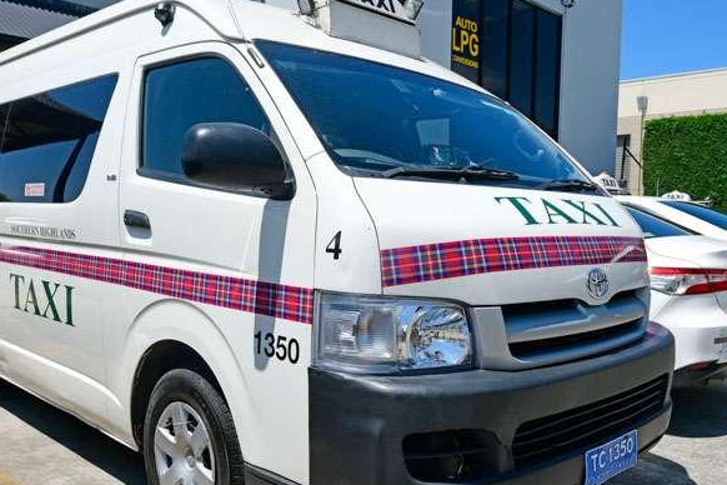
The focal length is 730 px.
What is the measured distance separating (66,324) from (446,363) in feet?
7.74

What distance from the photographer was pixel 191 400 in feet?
9.84

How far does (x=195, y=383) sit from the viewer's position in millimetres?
2968

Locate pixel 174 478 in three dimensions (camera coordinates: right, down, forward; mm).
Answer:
(-822, 1025, 3156)

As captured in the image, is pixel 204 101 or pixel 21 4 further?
pixel 21 4

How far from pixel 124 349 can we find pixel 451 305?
1.72 meters

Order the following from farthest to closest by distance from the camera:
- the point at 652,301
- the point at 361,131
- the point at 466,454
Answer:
the point at 652,301
the point at 361,131
the point at 466,454

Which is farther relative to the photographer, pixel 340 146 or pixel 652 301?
pixel 652 301

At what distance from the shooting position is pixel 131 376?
132 inches

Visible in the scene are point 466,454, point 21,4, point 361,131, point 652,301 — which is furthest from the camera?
point 21,4

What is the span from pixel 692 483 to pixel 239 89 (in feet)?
10.5

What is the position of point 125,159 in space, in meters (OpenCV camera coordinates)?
(-1.13, -0.39, 3.52)

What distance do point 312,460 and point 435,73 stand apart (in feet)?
7.45

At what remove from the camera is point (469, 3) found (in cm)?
1505

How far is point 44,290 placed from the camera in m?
4.13

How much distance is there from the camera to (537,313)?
2730mm

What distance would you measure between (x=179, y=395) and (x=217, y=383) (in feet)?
0.83

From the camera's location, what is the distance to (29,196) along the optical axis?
4319mm

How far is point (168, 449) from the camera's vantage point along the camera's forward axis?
3180mm

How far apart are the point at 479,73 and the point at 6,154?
477 inches

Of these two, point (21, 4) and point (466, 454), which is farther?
point (21, 4)

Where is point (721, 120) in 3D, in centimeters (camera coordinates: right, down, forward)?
(848, -288, 1723)

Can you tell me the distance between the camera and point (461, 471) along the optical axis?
7.99 feet
